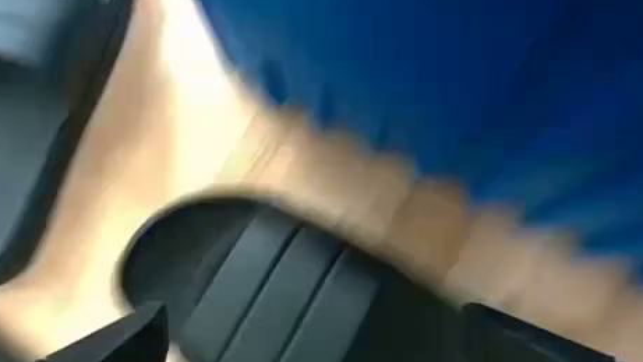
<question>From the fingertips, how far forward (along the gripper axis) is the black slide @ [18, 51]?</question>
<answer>approx. 16 centimeters</answer>
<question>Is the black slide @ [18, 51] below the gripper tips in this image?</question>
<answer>no</answer>
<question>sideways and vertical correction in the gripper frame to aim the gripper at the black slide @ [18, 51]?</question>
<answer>left: 15 centimeters / up: 7 centimeters</answer>
